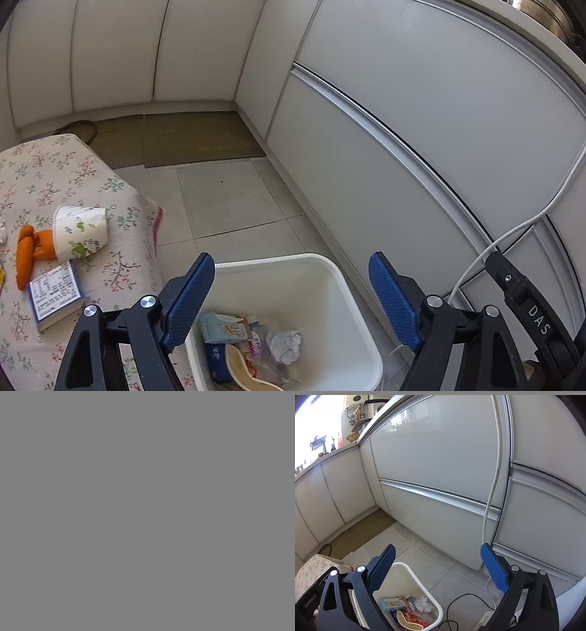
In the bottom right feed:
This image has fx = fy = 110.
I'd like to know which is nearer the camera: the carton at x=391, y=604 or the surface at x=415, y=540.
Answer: carton at x=391, y=604
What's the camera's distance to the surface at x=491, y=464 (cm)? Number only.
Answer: 19.2
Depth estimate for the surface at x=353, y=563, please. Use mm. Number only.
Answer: 571
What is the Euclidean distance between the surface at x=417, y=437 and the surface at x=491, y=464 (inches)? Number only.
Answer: 9.0
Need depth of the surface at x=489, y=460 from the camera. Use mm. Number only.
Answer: 191
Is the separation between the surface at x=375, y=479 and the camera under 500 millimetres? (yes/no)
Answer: No
